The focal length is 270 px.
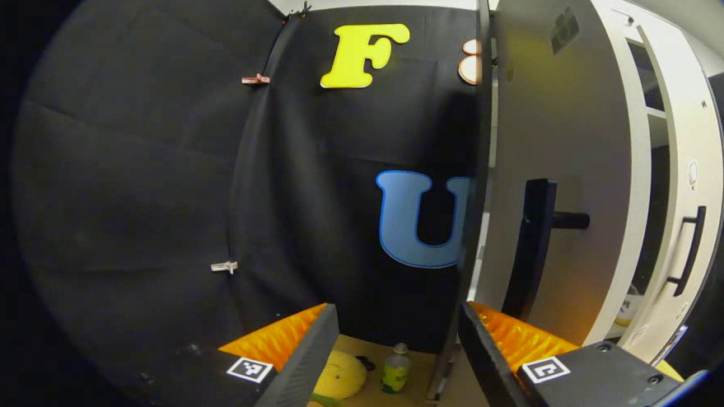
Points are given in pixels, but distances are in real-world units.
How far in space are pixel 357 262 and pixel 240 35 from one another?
989mm

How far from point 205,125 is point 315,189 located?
433mm

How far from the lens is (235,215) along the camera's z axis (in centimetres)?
83.0

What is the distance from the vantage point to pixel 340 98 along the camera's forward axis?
81.5 cm

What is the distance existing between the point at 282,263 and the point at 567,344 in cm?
87.1

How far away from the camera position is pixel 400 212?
78.8cm

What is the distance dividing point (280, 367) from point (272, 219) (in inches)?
32.03

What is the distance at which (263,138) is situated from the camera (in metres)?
0.853

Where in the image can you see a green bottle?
[395, 370]

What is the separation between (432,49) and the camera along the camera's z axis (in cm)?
73.2

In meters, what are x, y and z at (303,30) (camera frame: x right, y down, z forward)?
(-0.275, -0.794, 0.847)

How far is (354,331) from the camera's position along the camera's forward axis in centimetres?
85.2

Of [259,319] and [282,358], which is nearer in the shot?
[282,358]

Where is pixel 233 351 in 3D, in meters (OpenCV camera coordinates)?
(-0.059, 0.074, 0.088)

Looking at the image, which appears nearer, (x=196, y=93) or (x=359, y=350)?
(x=196, y=93)

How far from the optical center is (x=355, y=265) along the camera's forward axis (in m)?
0.822

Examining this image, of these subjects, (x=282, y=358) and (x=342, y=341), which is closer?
(x=282, y=358)

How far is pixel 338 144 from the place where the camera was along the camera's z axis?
818 millimetres
